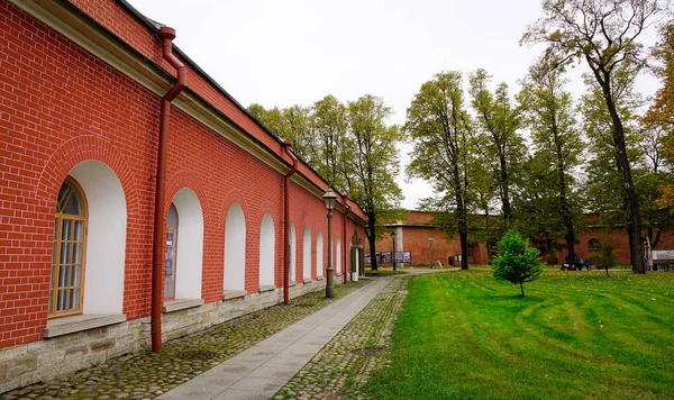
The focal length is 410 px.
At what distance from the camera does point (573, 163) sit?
2727 centimetres

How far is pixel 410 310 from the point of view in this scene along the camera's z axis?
434 inches

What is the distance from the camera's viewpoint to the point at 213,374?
5020 millimetres

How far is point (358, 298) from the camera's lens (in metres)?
14.7

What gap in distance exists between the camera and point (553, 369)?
5207mm

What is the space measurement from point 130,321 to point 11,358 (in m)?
1.89

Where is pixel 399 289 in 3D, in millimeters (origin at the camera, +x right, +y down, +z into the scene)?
(2774, 3973, 18312)

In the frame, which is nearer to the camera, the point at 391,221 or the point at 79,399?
the point at 79,399

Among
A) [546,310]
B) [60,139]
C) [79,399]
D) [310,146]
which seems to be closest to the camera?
[79,399]

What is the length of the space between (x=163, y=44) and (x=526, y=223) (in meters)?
24.6

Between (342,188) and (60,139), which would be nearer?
(60,139)

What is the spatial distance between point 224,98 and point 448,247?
4016 cm

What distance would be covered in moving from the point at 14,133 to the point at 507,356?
21.8 feet

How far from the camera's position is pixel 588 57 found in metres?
19.8

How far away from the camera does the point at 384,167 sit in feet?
105

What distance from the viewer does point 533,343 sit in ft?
21.8

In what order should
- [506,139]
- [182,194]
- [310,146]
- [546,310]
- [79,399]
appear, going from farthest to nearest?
[310,146] → [506,139] → [546,310] → [182,194] → [79,399]

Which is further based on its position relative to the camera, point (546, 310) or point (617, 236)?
point (617, 236)

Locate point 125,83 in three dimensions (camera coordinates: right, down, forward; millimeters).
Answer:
(-3061, -1680, 5949)

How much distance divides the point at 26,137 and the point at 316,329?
594 centimetres

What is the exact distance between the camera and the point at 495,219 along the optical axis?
27094 millimetres

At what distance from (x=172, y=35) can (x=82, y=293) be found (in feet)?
14.2

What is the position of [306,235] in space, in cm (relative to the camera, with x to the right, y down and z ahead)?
(-126, 144, 1677)
